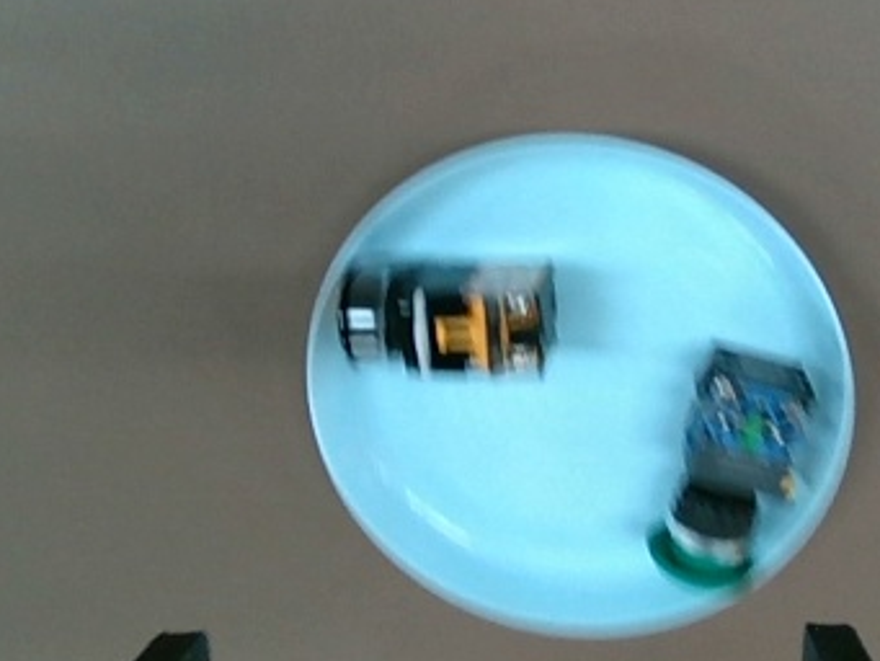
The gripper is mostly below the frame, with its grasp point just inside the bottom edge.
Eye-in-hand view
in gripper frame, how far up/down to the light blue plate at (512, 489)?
down 0.04 m

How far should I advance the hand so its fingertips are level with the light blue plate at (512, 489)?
approximately 0.20 m

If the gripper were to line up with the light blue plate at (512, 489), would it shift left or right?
left

